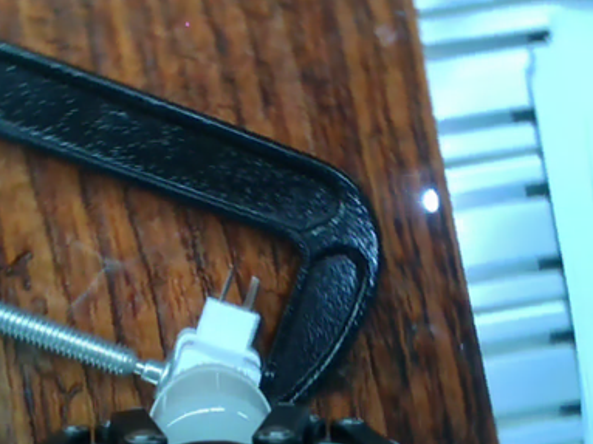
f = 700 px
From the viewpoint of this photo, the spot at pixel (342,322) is 34.8 centimeters away.
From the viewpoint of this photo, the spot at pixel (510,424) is 37.9 centimeters away.
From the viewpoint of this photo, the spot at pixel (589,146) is 38.0 centimeters away.
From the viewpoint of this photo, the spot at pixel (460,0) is 37.0 centimeters away.
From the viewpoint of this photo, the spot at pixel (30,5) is 33.8 centimeters away.
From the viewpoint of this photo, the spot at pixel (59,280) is 34.3 centimeters away.
